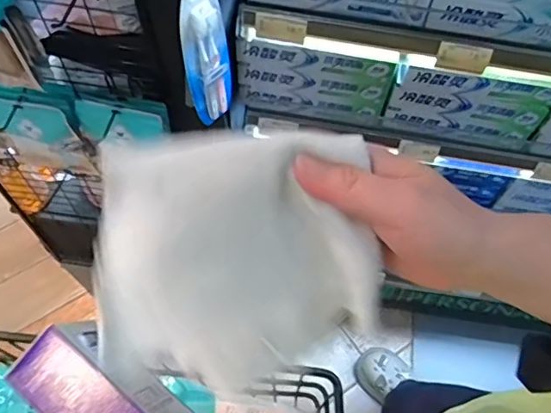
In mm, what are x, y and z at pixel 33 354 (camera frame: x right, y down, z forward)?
(-137, 83, 311)

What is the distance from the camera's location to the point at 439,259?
0.270m

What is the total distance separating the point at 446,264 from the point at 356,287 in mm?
48

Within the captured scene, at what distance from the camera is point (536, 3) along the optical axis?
0.634 metres

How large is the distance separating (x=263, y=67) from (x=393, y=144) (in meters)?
0.262

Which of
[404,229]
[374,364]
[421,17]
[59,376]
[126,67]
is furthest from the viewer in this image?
[374,364]

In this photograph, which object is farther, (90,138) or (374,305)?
(90,138)

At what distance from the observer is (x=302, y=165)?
0.259m

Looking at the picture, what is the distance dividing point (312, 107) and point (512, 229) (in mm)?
626

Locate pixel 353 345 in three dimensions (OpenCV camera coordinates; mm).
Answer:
(220, 393, 1513)

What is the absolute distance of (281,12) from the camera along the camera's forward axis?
0.695 meters

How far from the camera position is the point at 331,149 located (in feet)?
0.869

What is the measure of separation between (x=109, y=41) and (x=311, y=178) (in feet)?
2.030

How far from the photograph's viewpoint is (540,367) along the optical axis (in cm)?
32.9

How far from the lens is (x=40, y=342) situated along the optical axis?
312 millimetres

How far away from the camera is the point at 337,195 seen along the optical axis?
0.260 meters

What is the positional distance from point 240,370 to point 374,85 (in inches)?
23.67

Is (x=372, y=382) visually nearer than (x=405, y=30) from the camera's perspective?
No

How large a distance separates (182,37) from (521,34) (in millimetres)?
424

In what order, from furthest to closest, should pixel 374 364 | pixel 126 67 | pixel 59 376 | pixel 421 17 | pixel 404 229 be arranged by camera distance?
pixel 374 364
pixel 126 67
pixel 421 17
pixel 59 376
pixel 404 229

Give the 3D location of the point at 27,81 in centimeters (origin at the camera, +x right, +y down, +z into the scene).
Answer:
(-32.6, -16.5, 72.8)

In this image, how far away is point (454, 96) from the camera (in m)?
0.806

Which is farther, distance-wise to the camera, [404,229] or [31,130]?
[31,130]
